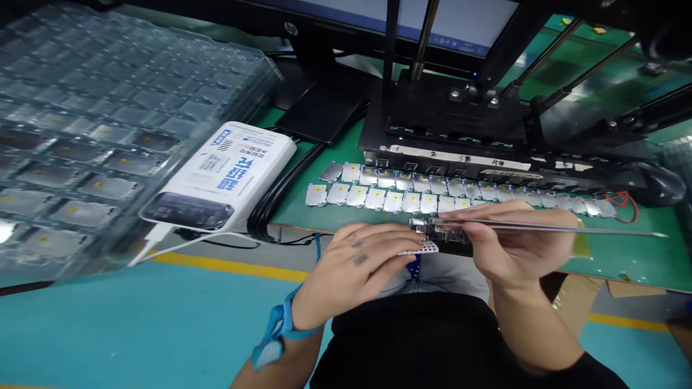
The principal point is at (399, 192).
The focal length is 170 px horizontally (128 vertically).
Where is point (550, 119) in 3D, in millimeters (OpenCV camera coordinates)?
(175, -113, 196)

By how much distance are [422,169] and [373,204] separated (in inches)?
3.50

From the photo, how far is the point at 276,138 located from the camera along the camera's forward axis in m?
0.182

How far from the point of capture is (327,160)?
21.8 centimetres

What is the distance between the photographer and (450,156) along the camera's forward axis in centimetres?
18.4

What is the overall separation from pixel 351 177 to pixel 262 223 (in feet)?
0.382

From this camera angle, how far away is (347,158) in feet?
0.722

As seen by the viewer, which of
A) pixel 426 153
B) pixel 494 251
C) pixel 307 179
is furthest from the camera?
pixel 307 179

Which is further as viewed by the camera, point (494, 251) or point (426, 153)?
point (426, 153)

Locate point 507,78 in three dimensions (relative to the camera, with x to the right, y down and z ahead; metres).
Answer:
(0.126, -0.179, 0.198)

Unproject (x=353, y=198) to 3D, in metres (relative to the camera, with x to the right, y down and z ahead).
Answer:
(-0.055, 0.007, 0.203)

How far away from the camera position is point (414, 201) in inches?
8.30

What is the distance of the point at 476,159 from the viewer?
18.8 centimetres

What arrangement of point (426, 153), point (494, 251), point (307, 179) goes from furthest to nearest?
point (307, 179) > point (426, 153) > point (494, 251)

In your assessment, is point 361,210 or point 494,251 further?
point 361,210

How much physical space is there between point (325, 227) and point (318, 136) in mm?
147

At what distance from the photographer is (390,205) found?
0.673 ft

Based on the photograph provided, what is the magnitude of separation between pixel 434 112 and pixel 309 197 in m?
0.181

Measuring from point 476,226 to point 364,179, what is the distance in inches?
5.76

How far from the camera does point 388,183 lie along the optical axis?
21.6 centimetres

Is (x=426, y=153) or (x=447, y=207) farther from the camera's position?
(x=447, y=207)

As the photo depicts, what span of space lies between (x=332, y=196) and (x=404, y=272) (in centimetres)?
35.2

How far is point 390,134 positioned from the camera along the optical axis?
0.598 feet
